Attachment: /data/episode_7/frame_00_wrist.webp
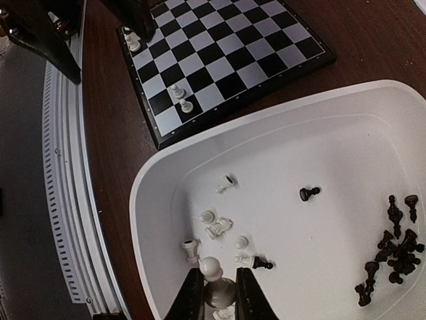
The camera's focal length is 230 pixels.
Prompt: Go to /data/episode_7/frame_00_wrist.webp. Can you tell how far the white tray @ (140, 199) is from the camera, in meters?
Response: 0.222 m.

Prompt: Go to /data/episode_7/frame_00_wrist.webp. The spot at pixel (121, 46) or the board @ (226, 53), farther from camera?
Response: The spot at pixel (121, 46).

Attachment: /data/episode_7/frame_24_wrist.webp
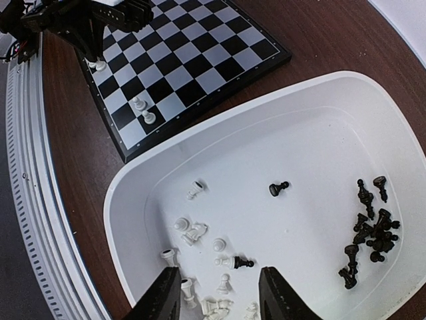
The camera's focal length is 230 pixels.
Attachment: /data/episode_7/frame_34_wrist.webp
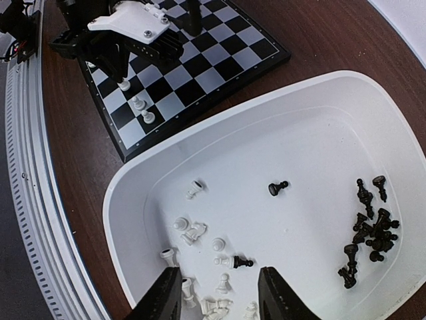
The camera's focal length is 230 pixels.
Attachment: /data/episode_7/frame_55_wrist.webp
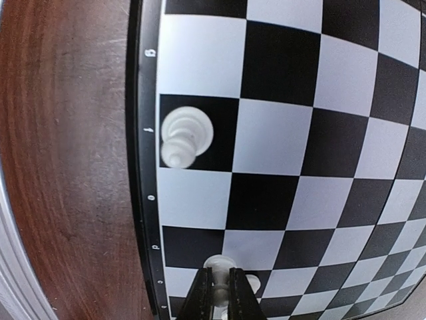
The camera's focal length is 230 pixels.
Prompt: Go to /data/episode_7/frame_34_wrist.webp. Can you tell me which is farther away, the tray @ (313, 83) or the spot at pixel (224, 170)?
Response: The spot at pixel (224, 170).

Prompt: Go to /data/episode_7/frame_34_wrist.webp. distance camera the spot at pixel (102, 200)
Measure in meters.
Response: 0.288 m.

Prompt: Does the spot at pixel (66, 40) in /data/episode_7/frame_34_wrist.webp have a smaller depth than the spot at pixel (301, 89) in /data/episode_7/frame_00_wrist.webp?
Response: Yes.

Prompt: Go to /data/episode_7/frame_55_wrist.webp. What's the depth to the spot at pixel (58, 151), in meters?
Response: 0.108 m.

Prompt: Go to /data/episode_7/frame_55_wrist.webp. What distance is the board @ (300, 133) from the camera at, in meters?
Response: 0.091 m.

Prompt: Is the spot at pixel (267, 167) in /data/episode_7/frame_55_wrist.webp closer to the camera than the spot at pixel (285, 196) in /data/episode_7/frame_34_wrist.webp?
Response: Yes.

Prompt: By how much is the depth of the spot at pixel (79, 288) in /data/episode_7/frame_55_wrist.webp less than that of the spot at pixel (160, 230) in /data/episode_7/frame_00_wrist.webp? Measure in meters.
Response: 0.087 m.

